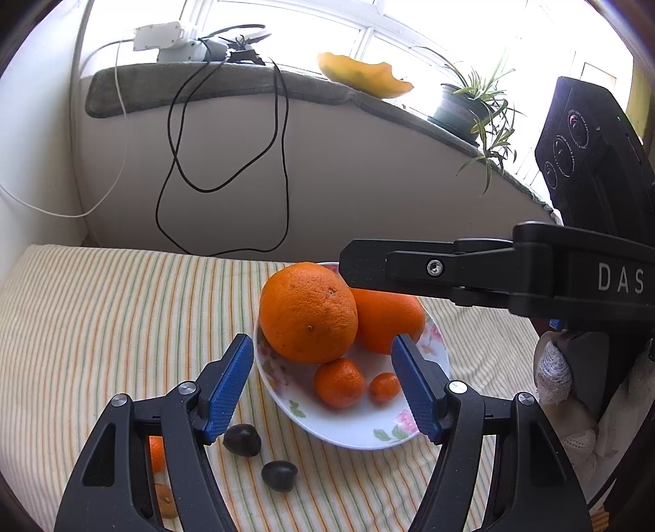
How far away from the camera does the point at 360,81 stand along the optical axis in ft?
1.03

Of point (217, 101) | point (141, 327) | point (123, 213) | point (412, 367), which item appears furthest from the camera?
point (123, 213)

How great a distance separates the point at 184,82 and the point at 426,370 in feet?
1.34

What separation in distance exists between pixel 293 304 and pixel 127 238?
0.43 m

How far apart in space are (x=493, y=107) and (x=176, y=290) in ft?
2.08

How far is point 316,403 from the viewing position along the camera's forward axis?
16.8 centimetres

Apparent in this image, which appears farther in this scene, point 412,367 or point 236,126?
point 236,126

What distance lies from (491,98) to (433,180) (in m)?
0.26

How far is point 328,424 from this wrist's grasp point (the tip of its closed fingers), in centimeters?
7.2

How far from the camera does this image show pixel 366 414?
6.94 inches

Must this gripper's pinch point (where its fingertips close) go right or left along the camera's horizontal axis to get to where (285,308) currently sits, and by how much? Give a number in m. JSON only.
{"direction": "left", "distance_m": 0.023}

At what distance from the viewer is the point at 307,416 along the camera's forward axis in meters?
0.15

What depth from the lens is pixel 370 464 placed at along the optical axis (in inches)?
6.14

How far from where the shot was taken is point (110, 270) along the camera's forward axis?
0.638 feet

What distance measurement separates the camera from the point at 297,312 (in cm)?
15.4

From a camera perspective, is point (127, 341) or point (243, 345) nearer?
point (243, 345)

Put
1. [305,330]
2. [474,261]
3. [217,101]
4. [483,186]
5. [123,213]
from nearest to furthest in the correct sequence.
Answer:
[474,261] < [305,330] < [217,101] < [123,213] < [483,186]

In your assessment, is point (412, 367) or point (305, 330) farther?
point (305, 330)

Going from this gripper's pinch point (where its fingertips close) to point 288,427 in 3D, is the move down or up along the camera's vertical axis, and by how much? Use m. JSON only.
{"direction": "down", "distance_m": 0.081}

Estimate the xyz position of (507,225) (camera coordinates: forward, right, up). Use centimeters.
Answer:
(63.1, 58.3, 15.4)

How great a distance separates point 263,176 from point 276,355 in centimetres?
31.0

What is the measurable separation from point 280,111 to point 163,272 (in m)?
0.27

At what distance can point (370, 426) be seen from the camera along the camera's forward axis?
6.37 inches

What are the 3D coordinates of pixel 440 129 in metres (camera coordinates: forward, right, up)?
(0.386, 0.224, 0.275)

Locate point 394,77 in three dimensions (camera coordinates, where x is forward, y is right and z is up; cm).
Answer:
(29.4, 11.2, 30.7)

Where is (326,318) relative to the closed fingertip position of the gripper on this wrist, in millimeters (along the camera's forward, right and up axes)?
(27, 2, 7)

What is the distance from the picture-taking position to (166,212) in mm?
372
